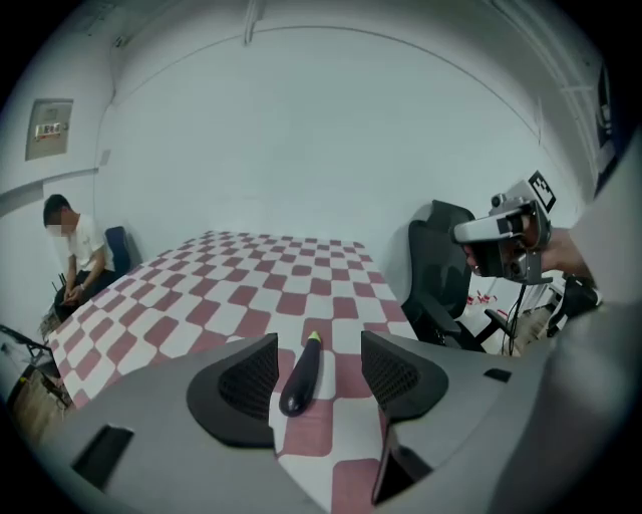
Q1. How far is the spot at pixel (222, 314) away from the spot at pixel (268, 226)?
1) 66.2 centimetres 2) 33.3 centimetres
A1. 1)

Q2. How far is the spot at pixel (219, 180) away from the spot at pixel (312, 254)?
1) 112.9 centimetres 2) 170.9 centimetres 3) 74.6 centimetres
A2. 3)

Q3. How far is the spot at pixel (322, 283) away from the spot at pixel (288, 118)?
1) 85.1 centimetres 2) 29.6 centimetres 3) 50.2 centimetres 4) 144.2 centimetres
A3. 1)

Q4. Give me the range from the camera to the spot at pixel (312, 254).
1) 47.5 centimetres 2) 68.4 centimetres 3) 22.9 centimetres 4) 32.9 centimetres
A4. 2)

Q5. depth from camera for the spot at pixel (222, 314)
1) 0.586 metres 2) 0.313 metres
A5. 2)

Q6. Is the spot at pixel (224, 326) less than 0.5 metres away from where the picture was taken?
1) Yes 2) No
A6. 1)

